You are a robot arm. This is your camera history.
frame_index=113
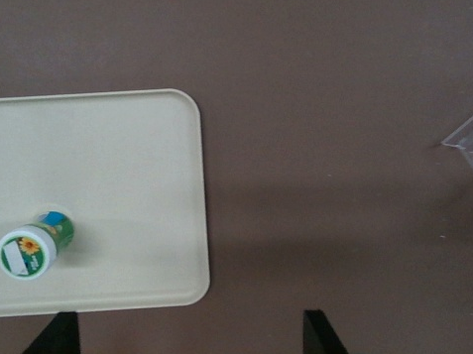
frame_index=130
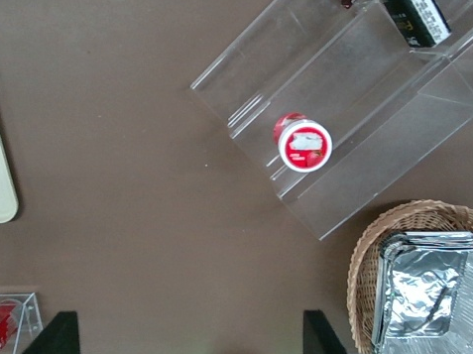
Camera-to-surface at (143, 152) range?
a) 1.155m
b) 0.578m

b

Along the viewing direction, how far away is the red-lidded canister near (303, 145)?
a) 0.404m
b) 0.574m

a

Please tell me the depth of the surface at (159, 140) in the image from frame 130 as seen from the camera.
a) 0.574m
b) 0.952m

a

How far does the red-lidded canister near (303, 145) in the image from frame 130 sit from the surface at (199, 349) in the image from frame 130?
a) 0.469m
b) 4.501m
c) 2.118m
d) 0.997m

a

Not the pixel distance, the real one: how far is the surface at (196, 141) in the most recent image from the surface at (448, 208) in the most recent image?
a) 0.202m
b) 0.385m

b

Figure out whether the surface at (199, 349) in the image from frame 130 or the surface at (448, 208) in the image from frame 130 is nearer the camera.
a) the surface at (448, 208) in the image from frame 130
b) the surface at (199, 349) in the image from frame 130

a

